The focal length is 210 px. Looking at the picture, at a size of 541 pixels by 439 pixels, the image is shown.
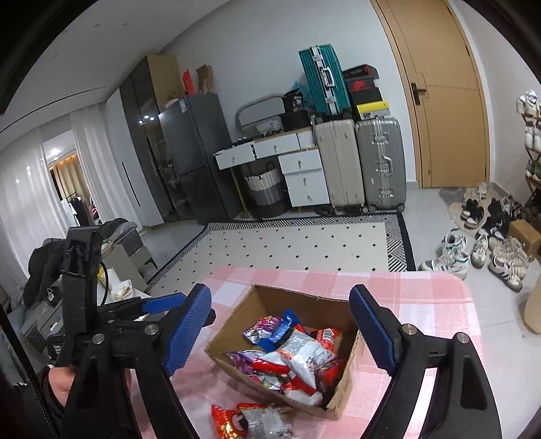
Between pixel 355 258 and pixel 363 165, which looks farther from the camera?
pixel 363 165

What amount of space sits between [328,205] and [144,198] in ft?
9.148

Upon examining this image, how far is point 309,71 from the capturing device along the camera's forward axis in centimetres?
145.6

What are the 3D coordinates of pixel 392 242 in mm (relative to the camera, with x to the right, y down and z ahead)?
(863, 66, 1393)

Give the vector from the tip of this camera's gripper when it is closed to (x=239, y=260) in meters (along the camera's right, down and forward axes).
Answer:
(-0.321, 0.189, 1.605)

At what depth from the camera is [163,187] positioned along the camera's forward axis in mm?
2671

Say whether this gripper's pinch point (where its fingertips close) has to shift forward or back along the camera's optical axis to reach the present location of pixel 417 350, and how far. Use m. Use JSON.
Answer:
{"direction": "back", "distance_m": 0.070}

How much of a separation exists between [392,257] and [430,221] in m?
0.648

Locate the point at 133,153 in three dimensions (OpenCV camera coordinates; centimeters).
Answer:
(-220.3, -123.4, 243.0)

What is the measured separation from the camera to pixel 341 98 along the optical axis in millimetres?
1523

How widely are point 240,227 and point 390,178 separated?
1.644 meters

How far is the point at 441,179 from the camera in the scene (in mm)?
1887

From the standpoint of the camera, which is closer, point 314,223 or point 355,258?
point 355,258

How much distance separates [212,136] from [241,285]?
2158 millimetres

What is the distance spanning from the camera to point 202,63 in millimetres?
1992

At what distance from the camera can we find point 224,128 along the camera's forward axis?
2354mm

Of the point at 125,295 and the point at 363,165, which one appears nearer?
the point at 125,295

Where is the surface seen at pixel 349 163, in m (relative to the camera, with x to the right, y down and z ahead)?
(0.654, -0.641, 1.743)

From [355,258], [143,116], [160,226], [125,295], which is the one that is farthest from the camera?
[160,226]

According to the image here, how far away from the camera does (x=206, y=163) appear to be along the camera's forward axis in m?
2.158

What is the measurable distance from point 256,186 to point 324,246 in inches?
39.94

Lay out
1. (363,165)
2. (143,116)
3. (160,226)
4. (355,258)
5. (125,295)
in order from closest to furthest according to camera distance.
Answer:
1. (125,295)
2. (355,258)
3. (363,165)
4. (143,116)
5. (160,226)

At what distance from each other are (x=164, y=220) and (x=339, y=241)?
2788 millimetres

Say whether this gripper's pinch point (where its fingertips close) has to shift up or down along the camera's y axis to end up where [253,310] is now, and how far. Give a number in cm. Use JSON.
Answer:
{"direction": "down", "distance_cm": 11.4}

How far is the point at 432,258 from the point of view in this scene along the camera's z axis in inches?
44.02

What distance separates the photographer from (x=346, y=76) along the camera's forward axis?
59.47 inches

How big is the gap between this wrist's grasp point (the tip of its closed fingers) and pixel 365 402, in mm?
286
